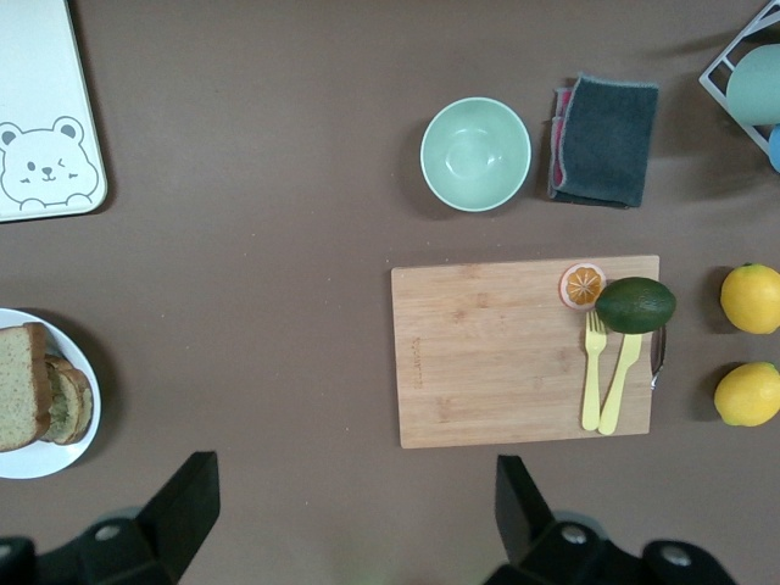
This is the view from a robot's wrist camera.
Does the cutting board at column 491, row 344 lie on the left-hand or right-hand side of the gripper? Right.
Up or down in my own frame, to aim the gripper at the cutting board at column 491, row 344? Down.
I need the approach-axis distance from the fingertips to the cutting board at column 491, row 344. 42.4 centimeters.
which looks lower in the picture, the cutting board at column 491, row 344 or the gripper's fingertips The gripper's fingertips.
